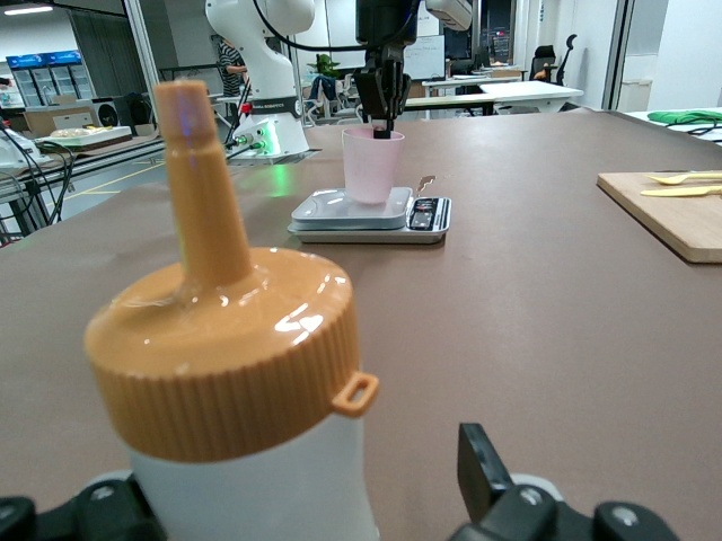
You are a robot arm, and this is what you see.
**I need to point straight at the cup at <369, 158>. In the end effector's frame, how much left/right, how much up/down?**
2.2 centimeters right and 15.6 centimeters up

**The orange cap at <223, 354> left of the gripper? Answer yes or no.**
Yes

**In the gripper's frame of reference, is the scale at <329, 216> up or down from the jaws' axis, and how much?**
8.4 centimeters up

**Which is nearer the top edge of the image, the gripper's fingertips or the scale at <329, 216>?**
The scale at <329, 216>

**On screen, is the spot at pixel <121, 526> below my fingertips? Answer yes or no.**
Yes

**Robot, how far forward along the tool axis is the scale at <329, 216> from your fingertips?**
About 38.3 centimeters

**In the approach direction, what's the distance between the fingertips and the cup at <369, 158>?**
About 39.4 centimeters

